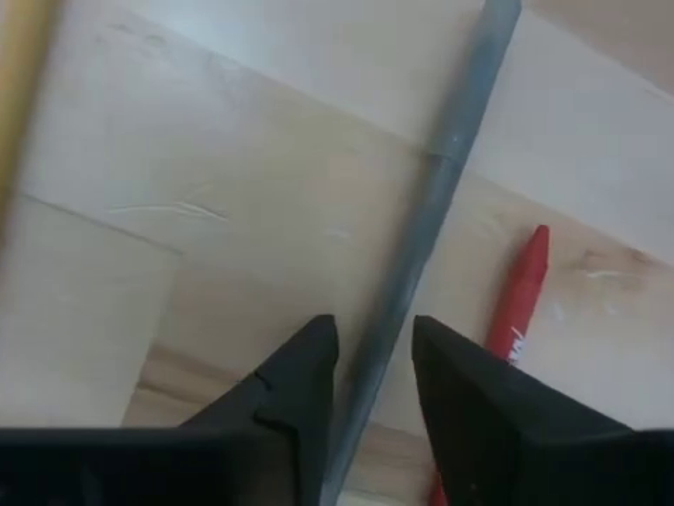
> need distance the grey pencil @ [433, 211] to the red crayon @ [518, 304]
Around 3.3 cm, point to point.
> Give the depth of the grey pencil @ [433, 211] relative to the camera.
Looks like 11.0 cm.
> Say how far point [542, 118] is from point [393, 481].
It comes to 9.8 cm.
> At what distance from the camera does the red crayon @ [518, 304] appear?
It's 11.7 cm away.
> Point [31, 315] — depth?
Roughly 9.1 cm.
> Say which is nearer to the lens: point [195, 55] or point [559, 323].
Point [195, 55] is closer.
